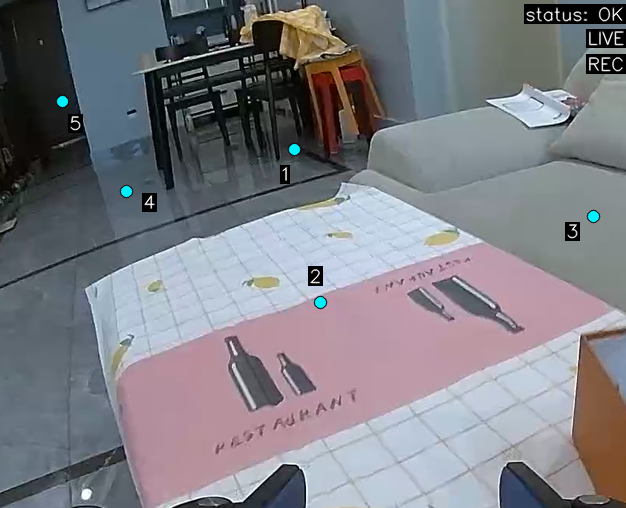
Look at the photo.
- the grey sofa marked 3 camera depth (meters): 0.92
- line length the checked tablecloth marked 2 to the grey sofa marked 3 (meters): 0.50
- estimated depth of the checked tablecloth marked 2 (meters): 0.83
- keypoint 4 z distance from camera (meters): 3.61
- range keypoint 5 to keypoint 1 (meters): 2.95
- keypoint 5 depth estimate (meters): 5.24
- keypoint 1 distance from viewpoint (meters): 3.71
